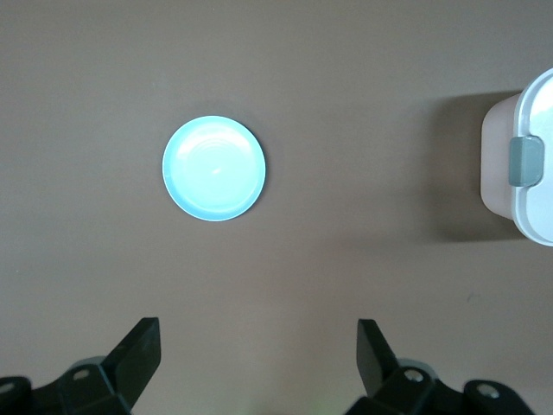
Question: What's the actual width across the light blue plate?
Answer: 18.4 centimeters.

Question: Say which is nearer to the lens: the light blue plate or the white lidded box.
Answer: The white lidded box.

